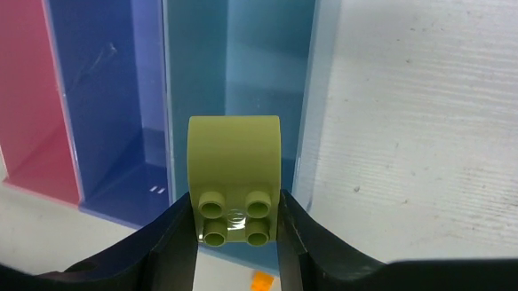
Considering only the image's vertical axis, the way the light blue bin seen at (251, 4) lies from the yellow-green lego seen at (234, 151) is up.
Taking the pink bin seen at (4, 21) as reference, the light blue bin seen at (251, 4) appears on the right side in the photo.
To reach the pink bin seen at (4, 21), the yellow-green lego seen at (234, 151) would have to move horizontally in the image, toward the left.
